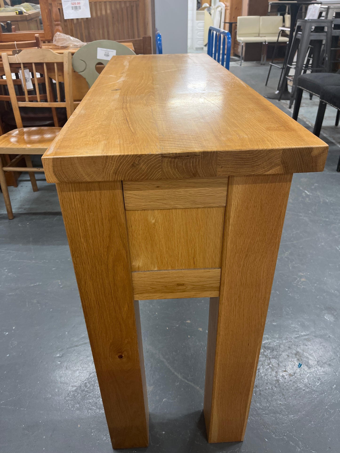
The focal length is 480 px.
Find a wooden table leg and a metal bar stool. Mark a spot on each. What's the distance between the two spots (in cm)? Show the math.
Wooden table leg: pixel (109, 304), depth ≈ 99.4 cm
Metal bar stool: pixel (303, 46), depth ≈ 379.7 cm
Gap across the image ≈ 199.5 cm
Depth gap = 379.7 − 99.4 = 280.3 cm
Total distance = √(gap across the image² + depth gap²) = √(199.5² + 280.3²) = 344.0 cm
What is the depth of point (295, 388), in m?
1.401
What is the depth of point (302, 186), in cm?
265.9
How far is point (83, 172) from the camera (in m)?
0.825
